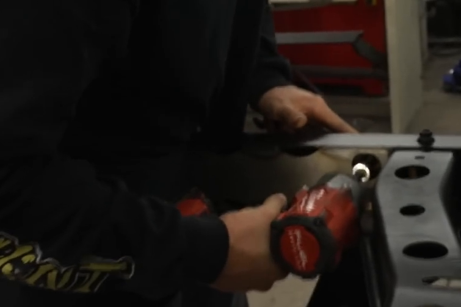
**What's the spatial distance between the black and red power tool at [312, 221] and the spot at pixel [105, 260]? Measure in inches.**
roughly 10.4 inches

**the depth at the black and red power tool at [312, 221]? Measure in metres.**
1.134 metres or so.

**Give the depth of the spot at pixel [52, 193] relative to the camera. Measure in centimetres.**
Looks like 105.6 centimetres.

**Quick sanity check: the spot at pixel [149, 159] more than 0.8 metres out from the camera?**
Yes.

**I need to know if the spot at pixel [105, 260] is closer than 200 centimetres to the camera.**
Yes.

